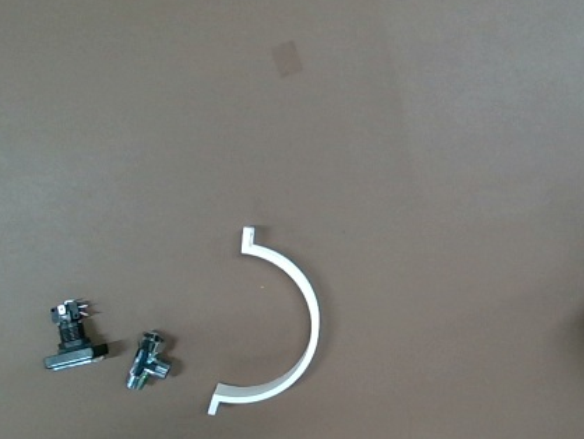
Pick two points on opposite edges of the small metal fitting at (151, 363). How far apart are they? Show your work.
True span ≈ 3.7 cm
Opposite edges: (134, 357), (168, 370)
Span in pixels = √((168 - 134)² + (370 - 357)²) = 36 px
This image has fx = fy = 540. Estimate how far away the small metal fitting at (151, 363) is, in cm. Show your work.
Depth = focal length · true span / span in pixels = 540 · 3.7 / 36 = 55.5 cm
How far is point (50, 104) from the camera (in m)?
0.52
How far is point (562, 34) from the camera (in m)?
0.53
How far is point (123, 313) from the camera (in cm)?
55.2
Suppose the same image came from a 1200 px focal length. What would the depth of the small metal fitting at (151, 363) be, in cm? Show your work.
Depth = focal length · true span / span in pixels = 1200 · 3.7 / 36 = 123.3 cm
